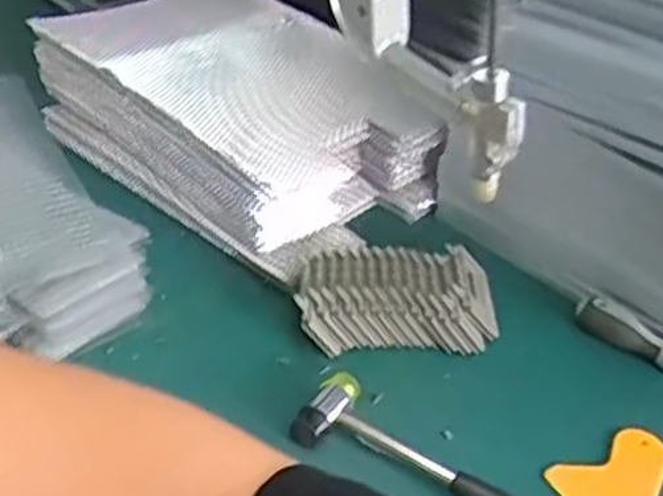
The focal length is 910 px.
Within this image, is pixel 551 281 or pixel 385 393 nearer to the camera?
pixel 385 393

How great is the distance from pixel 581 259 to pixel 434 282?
0.127 meters

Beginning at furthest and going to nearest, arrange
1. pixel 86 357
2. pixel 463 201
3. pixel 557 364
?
pixel 463 201, pixel 557 364, pixel 86 357

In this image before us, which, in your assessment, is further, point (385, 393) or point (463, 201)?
point (463, 201)

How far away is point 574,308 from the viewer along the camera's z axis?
77.2cm

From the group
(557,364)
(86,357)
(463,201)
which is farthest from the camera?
(463,201)

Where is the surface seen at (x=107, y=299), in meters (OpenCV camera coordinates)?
(-0.163, 0.038, 0.657)

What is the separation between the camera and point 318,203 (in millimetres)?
747

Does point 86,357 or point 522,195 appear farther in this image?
point 522,195

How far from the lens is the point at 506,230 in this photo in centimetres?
80.6

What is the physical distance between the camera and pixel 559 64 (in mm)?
667

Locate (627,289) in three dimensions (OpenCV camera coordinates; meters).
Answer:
(0.238, 0.033, 0.741)

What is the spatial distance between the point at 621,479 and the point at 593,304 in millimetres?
159

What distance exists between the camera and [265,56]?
838 mm

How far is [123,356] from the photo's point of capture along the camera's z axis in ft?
2.216

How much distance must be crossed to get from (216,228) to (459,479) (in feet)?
1.008

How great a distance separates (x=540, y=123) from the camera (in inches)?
28.10

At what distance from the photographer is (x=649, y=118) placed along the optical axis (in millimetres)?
642

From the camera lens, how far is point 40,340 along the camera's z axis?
0.633 metres

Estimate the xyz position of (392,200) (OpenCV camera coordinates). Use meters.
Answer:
(0.057, -0.044, 0.850)

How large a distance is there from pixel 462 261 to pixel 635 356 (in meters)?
0.157

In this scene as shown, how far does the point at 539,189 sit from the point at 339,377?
9.31 inches

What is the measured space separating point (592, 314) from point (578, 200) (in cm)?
9.9
